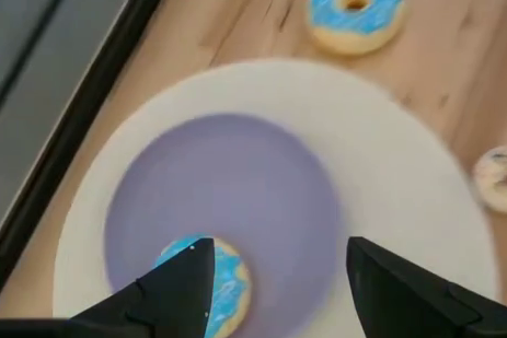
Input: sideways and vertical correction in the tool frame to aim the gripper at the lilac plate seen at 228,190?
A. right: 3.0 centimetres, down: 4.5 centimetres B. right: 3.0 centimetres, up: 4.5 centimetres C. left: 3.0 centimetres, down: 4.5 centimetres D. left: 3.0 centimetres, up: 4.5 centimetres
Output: C.
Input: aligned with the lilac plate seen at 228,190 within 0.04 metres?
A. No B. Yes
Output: A.
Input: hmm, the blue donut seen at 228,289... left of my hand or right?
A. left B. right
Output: A.
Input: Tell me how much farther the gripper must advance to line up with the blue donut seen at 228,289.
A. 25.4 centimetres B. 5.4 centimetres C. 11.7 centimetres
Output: C.
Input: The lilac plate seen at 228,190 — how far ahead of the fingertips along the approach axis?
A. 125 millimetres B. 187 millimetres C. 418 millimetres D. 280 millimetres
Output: B.
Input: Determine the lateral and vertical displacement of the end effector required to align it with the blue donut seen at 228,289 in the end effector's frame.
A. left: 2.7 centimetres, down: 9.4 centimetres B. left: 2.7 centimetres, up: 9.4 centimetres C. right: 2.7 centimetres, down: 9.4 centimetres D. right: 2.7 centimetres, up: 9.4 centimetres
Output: A.
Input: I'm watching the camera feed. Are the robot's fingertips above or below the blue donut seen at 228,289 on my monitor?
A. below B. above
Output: B.
